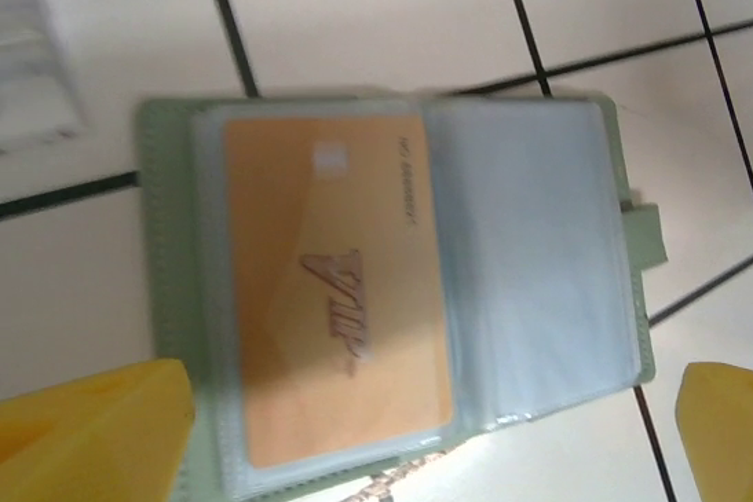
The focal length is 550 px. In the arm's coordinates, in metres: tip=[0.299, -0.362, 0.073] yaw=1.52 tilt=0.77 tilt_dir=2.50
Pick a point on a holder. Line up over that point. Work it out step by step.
Holder: pixel (165, 270)
Going straight down, the gripper lands at: (332, 350)
Gap right in the picture ≈ -0.040 m
Gap up in the picture ≈ 0.021 m
Picture right, in the arm's axes = (cos(yaw), sin(yaw)) = (cos(1.52), sin(1.52)) = (0.051, 0.999)
Picture up, in the arm's axes = (-sin(yaw), cos(yaw)) = (-0.999, 0.051)
Move = gap right * picture right + gap up * picture up = -0.040 * (0.051, 0.999) + 0.021 * (-0.999, 0.051) = (-0.023, -0.039) m
New position = tip + move = (0.299, -0.362) + (-0.023, -0.039) = (0.276, -0.401) m
Distance to move = sqrt((-0.023)^2 + (-0.039)^2) = 0.045 m
Lined up before the move (within 0.02 m)? 0.045 >= 0.02, so no
